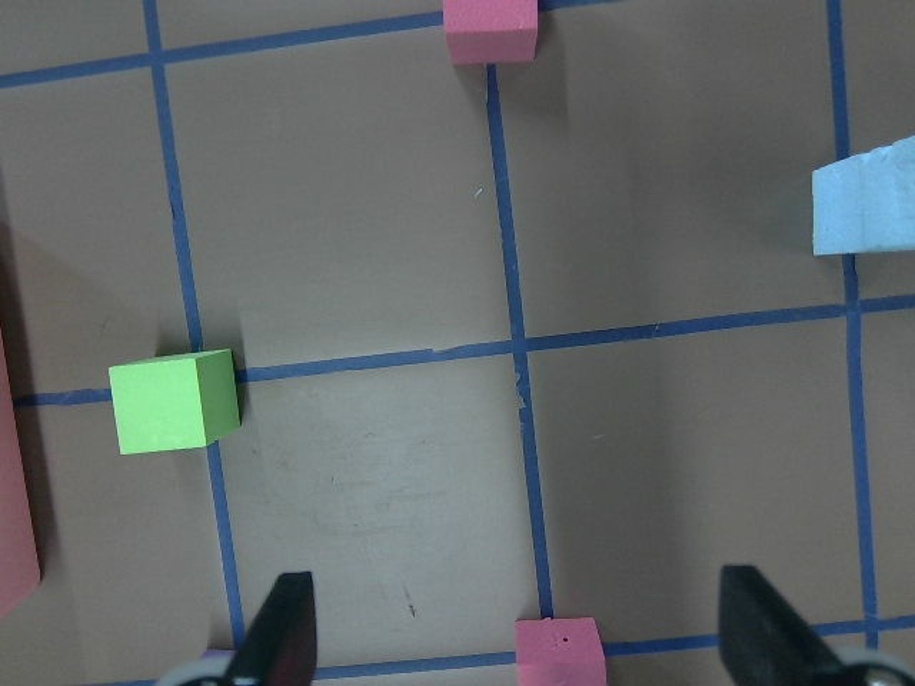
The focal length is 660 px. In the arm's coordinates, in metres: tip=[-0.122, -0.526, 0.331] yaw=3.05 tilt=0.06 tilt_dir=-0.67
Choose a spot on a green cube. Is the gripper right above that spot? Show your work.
Green cube: pixel (176, 400)
Spot straight below the gripper: (502, 389)
Gap right in the image ≈ -0.223 m
Gap up in the image ≈ 0.002 m
Image right, in the arm's axes = (cos(yaw), sin(yaw)) = (cos(3.05), sin(3.05)) = (-0.996, 0.091)
Image up, in the arm's axes = (-sin(yaw), cos(yaw)) = (-0.091, -0.996)
Move = gap right · image right + gap up · image up = -0.223 · (-0.996, 0.091) + 0.002 · (-0.091, -0.996) = (0.222, -0.022) m
New position = tip + move = (-0.122, -0.526) + (0.222, -0.022) = (0.100, -0.548) m
Length of the move = √(0.222² + (-0.022)²) = 0.223 m
Lined up (within 0.02 m)? 0.223 ≥ 0.02, so no
